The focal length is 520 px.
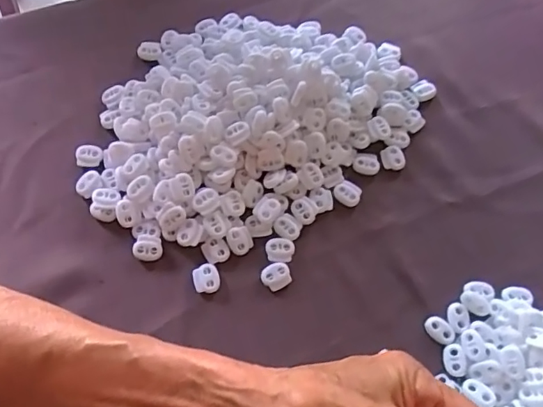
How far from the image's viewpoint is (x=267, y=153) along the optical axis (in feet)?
1.394

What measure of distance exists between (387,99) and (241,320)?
0.746 feet

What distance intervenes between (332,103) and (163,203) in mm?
165

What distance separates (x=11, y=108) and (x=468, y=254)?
0.406 meters

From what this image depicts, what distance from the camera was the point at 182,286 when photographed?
1.294ft

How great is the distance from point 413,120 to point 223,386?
0.309 metres

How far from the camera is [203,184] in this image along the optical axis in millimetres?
420

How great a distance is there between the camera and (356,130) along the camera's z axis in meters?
0.445

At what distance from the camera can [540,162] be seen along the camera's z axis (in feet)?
1.494

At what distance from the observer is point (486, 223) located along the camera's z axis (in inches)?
16.93

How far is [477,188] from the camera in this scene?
44.2 cm

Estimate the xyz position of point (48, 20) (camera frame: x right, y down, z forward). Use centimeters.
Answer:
(-21.4, -17.5, 48.7)

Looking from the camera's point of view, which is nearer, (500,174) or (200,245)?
(200,245)

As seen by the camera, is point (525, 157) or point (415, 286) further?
point (525, 157)

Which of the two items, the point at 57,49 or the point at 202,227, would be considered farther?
the point at 57,49

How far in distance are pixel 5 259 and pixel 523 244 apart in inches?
16.06

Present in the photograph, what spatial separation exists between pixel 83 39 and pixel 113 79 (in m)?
0.057

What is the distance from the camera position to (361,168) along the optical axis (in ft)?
1.452

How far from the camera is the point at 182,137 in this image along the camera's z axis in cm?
41.5

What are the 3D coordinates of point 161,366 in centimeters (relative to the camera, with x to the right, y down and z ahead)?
(-5.4, 7.9, 25.2)

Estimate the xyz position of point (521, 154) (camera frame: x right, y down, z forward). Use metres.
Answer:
(0.215, -0.043, 0.459)
